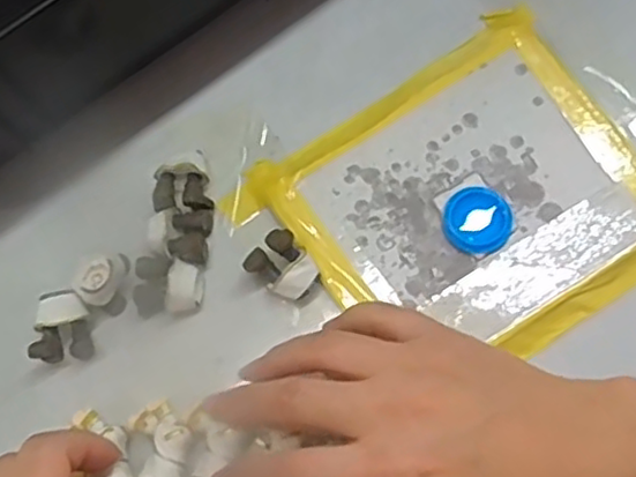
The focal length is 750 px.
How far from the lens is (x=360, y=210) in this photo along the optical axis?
339mm

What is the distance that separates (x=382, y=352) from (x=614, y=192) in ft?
0.438

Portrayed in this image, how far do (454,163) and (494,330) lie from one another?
0.256ft

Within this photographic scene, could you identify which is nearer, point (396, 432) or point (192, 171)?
point (396, 432)

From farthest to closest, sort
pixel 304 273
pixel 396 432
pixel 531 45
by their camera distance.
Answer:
pixel 531 45 > pixel 304 273 > pixel 396 432

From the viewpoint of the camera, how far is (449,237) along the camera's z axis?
0.330 metres

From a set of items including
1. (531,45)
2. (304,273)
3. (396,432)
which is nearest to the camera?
(396,432)

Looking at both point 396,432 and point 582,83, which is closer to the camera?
point 396,432

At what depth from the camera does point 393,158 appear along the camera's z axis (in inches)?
13.53

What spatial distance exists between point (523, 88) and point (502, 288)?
96 millimetres

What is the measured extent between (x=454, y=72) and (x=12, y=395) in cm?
24.6

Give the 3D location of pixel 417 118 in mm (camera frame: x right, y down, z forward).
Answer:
(46, -56, 348)

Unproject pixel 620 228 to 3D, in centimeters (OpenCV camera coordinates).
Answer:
(13.2, -0.5, 32.6)

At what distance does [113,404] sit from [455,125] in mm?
196

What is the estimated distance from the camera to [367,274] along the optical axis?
1.086 ft

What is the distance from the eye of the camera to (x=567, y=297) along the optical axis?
32.0 centimetres

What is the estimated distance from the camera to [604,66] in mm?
351

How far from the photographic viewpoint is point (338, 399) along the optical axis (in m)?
0.269

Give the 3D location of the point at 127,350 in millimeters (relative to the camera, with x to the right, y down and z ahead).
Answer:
(-83, 49, 334)

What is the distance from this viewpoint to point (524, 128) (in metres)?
0.343

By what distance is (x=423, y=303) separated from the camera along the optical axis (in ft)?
1.070

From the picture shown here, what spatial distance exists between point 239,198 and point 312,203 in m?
0.034
